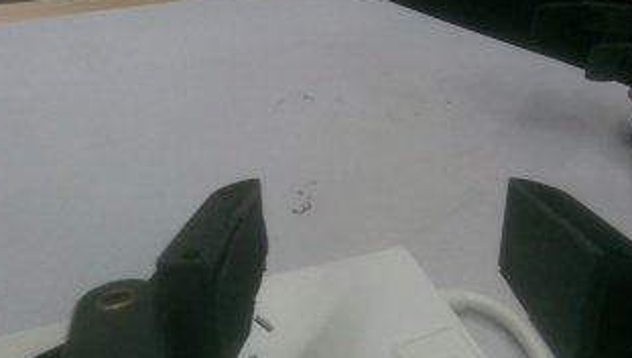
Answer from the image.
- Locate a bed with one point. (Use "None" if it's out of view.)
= None
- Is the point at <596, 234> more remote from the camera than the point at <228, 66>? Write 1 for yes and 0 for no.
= 0
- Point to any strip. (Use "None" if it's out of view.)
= <358, 344>
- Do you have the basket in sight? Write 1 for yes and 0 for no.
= 0
